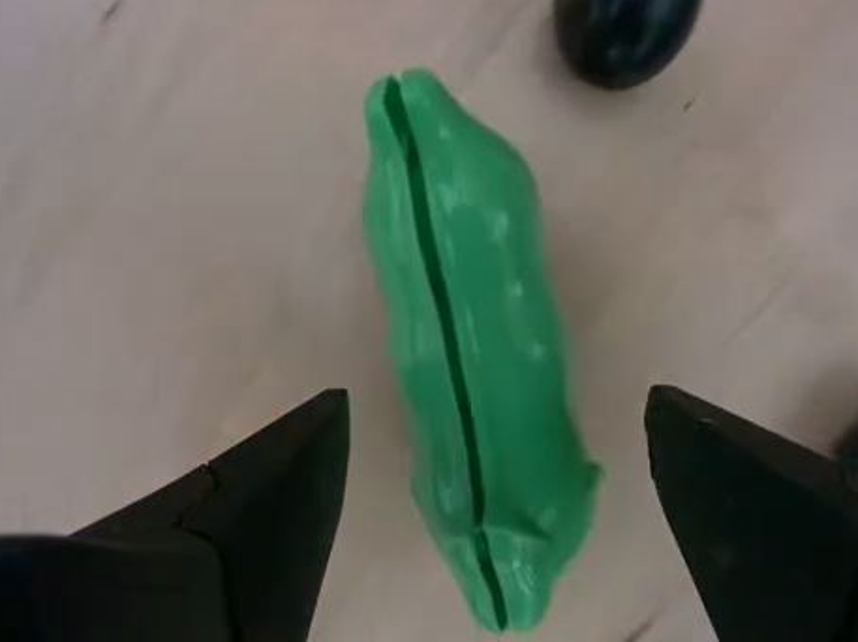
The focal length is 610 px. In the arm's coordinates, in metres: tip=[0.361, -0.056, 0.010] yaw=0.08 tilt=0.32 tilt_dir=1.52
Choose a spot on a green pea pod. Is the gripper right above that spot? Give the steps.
Green pea pod: at (507, 473)
Where the gripper would land: (484, 415)
Gap right in the picture: about 0.003 m
Gap up in the picture: about -0.006 m
Picture right, in the arm's axes = (cos(yaw), sin(yaw)) = (cos(0.08), sin(0.08)) = (0.997, 0.080)
Picture up, in the arm's axes = (-sin(yaw), cos(yaw)) = (-0.080, 0.997)
Move = gap right * picture right + gap up * picture up = 0.003 * (0.997, 0.080) + (-0.006) * (-0.080, 0.997) = (0.003, -0.006) m
New position = tip + move = (0.361, -0.056) + (0.003, -0.006) = (0.364, -0.062) m
Distance to move = sqrt(0.003^2 + (-0.006)^2) = 0.007 m
Lined up (within 0.02 m)? 0.007 < 0.02, so yes
